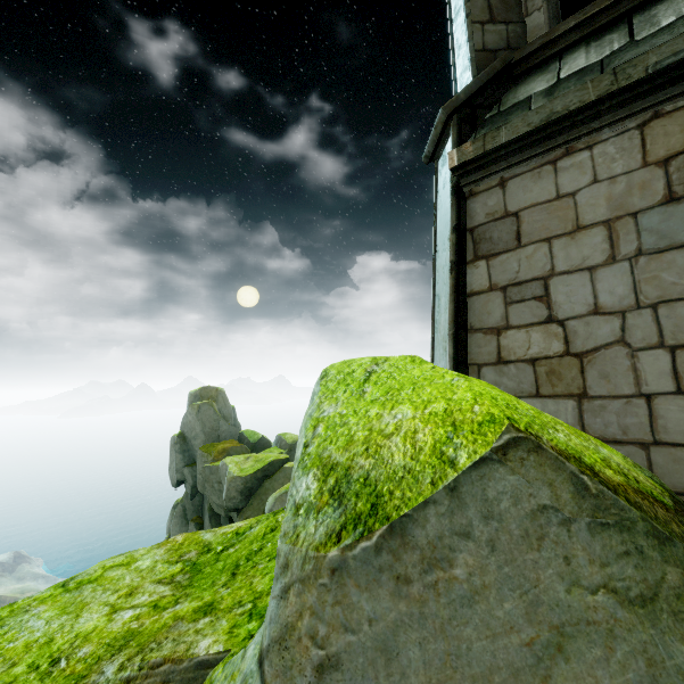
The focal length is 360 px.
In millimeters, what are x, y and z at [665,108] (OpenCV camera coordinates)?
(2499, -1803, 2817)

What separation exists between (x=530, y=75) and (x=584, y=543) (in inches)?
186

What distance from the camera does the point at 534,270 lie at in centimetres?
339

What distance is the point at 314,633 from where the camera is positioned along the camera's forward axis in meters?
1.02

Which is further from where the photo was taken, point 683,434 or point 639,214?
point 639,214

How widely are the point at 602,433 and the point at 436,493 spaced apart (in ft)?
8.44

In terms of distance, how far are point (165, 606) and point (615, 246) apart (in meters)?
3.86

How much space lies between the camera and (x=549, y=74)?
371 centimetres

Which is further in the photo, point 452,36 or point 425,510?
point 452,36

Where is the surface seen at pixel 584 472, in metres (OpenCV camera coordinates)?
(0.75, 0.41, 1.13)

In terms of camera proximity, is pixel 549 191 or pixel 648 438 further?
pixel 549 191

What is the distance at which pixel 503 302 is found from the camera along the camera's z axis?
3.55 m

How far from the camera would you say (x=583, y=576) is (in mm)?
1029

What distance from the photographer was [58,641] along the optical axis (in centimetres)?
157

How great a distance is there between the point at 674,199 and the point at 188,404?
25613mm

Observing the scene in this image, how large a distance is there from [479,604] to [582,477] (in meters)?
0.49

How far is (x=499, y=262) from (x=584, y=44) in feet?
7.62

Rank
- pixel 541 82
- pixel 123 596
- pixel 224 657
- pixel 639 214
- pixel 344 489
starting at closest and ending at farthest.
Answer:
pixel 344 489, pixel 224 657, pixel 123 596, pixel 639 214, pixel 541 82

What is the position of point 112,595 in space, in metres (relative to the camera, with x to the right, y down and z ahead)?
(-1.17, 1.29, 1.85)

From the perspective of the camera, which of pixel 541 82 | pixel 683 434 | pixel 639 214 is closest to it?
pixel 683 434

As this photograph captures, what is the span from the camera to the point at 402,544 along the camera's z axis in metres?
1.08

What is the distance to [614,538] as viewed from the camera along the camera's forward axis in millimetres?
1075

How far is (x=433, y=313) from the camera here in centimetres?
448
